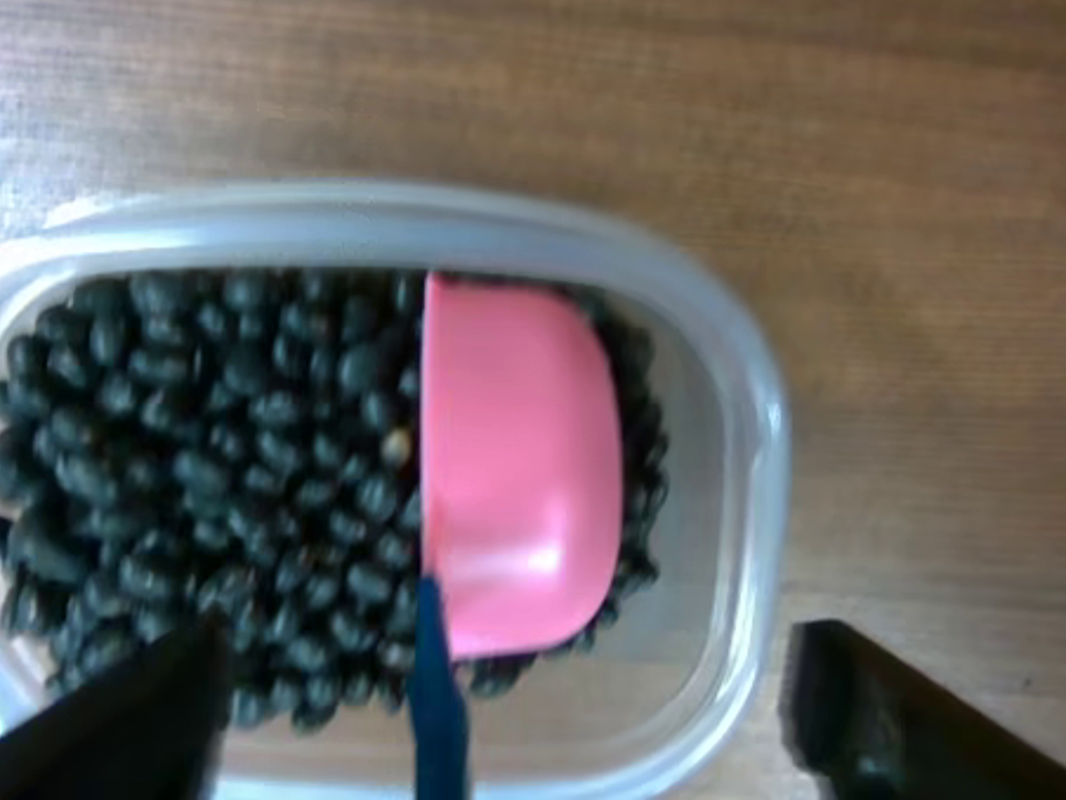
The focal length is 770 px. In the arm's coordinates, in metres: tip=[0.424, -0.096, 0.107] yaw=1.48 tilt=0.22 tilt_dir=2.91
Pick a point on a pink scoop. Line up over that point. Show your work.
Pink scoop: at (520, 402)
Where the gripper would land: (514, 542)
Error right in the picture ≈ 0.001 m
Error up in the picture ≈ 0.021 m
Picture right, in the arm's axes = (cos(yaw), sin(yaw)) = (cos(1.48), sin(1.48)) = (0.091, 0.996)
Picture up, in the arm's axes = (-sin(yaw), cos(yaw)) = (-0.996, 0.091)
Move = error right × picture right + error up × picture up = 0.001 × (0.091, 0.996) + 0.021 × (-0.996, 0.091) = (-0.021, 0.003) m
Goal = tip + move = (0.424, -0.096) + (-0.021, 0.003) = (0.403, -0.093) m
Length of the move = √((-0.021)² + 0.003²) = 0.021 m
Lined up to begin with (within 0.02 m)? 0.021 ≥ 0.02, so no
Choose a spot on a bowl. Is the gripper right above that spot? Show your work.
Bowl: at (609, 725)
Where the gripper would land: (514, 542)
Error right in the picture ≈ 0.030 m
Error up in the picture ≈ -0.098 m
Picture right, in the arm's axes = (cos(yaw), sin(yaw)) = (cos(1.48), sin(1.48)) = (0.091, 0.996)
Picture up, in the arm's axes = (-sin(yaw), cos(yaw)) = (-0.996, 0.091)
Move = error right × picture right + error up × picture up = 0.030 × (0.091, 0.996) + (-0.098) × (-0.996, 0.091) = (0.100, 0.021) m
Goal = tip + move = (0.424, -0.096) + (0.100, 0.021) = (0.524, -0.075) m
Length of the move = √(0.100² + 0.021²) = 0.102 m
Lined up (within 0.02 m)? 0.102 ≥ 0.02, so no
